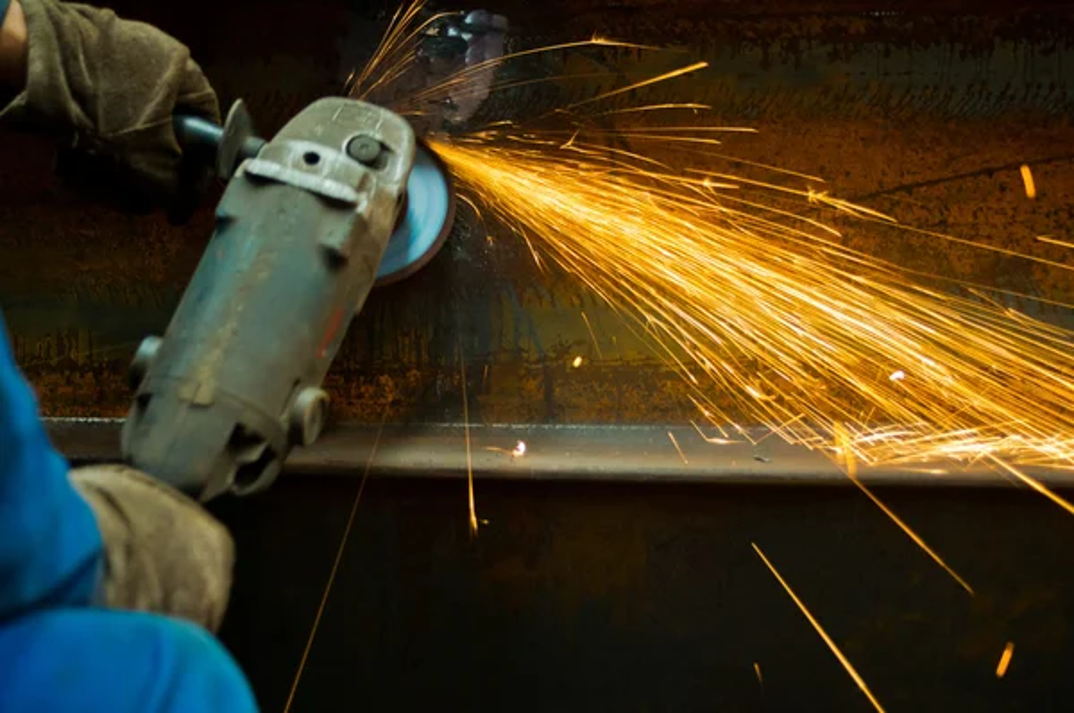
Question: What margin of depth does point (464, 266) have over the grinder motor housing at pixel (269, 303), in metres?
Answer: about 0.271m

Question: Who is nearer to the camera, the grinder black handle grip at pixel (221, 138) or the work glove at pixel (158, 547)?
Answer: the work glove

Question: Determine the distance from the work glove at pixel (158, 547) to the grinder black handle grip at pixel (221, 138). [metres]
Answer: about 0.315m

